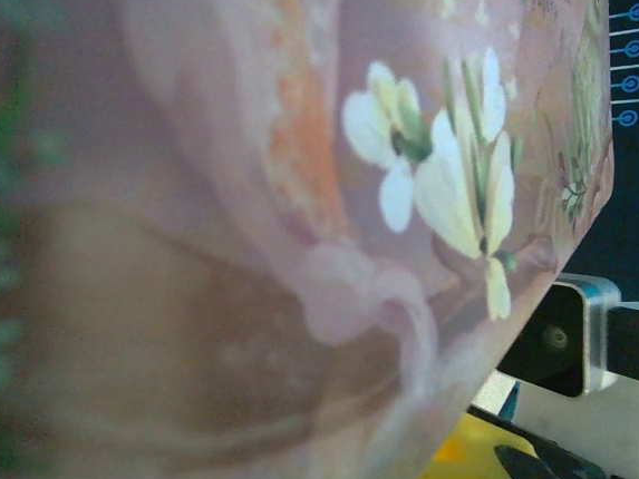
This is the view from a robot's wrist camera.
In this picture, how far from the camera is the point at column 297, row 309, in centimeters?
4.6 centimeters, roughly.

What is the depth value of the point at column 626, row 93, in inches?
18.8 inches, roughly.

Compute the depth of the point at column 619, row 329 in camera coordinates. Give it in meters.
Somewhere near 0.148 meters.

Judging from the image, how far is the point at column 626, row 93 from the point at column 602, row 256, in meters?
Close to 0.191 meters.

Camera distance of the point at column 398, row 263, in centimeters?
Roughly 5.7 centimeters.

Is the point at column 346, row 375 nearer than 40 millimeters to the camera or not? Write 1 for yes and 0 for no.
0

